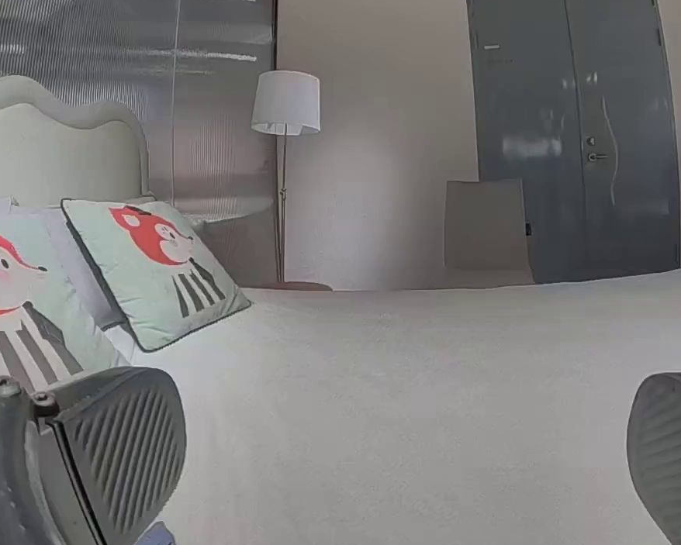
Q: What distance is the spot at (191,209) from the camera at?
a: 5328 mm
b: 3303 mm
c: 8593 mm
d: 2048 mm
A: d
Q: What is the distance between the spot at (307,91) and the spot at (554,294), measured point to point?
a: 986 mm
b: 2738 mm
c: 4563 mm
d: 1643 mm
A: d
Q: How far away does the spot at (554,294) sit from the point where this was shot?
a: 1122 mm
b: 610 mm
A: a
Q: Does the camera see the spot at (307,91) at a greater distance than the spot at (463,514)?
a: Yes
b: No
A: a
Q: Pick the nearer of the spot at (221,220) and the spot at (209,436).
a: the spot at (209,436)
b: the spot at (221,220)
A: a
